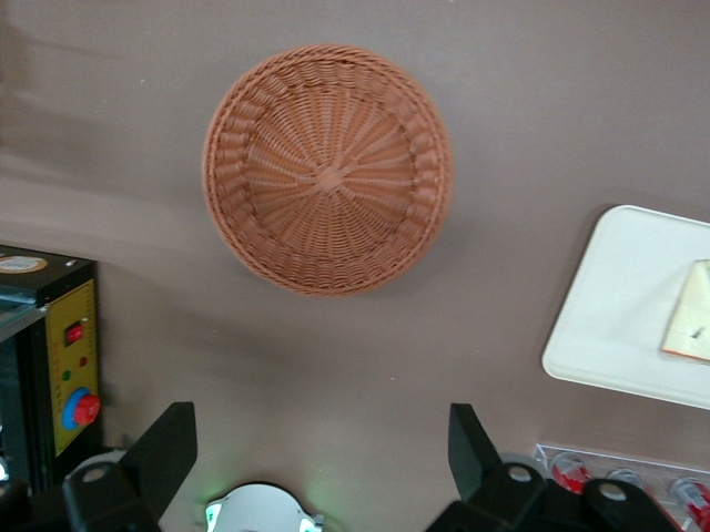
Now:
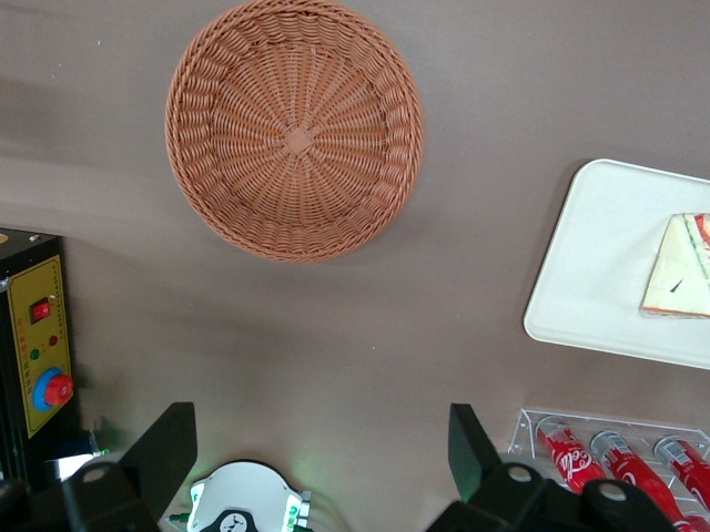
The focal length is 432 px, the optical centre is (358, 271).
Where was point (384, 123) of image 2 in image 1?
[413, 165]
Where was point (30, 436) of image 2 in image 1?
[57, 454]
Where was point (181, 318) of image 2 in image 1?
[206, 343]
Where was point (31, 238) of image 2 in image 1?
[68, 264]
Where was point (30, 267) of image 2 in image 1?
[67, 293]
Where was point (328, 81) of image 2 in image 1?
[361, 123]
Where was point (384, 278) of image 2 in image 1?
[406, 312]
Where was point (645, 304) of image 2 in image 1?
[664, 347]
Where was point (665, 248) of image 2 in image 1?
[687, 293]
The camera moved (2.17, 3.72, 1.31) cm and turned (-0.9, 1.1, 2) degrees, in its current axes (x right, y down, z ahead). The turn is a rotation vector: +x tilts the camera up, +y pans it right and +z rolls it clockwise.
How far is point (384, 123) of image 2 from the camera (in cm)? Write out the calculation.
Match in image 1: (413, 165)
Lens distortion: small
Without the rotation = (413, 165) rotated by (0.9, -1.1, -2) degrees = (401, 156)
Disparity in y = 156 - 123 = 33 px
Pixels from centre = 156 - 271 = -115 px
Depth = (focal length * move down - pixels from centre * move ahead) / disparity = (432 * 3.72 - (-115) * 1.31) / 33 = (1607.04 - (-150.65)) / 33 = 1757.69 / 33 = 53.3 cm
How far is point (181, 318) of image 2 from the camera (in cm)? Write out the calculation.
Match in image 1: (206, 343)
Lens distortion: small
Without the rotation = (206, 343) rotated by (0.9, -1.1, -2) degrees = (200, 342)
Disparity in y = 342 - 318 = 24 px
Pixels from centre = 342 - 271 = 71 px
Depth = (focal length * move down - pixels from centre * move ahead) / disparity = (432 * 3.72 - 71 * 1.31) / 24 = (1607.04 - 93.01) / 24 = 1514.03 / 24 = 63.1 cm
